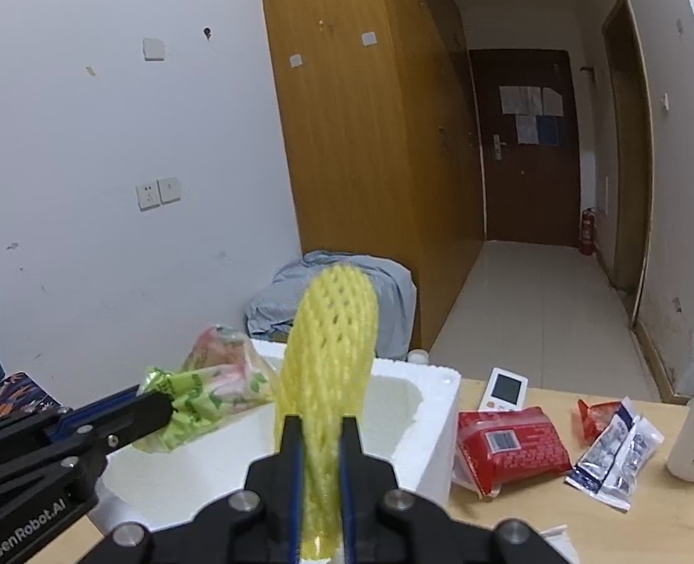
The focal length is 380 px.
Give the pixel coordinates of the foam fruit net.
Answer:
(328,403)

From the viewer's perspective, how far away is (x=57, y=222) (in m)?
0.81

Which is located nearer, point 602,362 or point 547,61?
point 602,362

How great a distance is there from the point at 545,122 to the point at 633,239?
1592 millimetres

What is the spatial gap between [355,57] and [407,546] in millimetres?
1692

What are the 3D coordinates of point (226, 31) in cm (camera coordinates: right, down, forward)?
(-47.6, -108.0, 129.5)

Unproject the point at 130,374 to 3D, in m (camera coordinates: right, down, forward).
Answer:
(-0.685, 0.278, 1.035)

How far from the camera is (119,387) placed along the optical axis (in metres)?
0.99

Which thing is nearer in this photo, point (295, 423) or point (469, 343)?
point (295, 423)

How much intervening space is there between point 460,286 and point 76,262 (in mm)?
2363

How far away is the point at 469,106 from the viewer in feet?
9.97

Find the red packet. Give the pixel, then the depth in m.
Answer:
[511, 447], 0.280 m

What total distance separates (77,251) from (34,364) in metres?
0.34

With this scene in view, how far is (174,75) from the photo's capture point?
1.11 metres

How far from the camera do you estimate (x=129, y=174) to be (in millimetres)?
1009

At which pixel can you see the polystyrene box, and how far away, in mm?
(433, 422), 178 mm

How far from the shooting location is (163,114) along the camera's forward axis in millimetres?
1096

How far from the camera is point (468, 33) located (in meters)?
3.17

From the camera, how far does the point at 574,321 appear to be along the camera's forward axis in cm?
207.6

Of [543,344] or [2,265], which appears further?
[543,344]
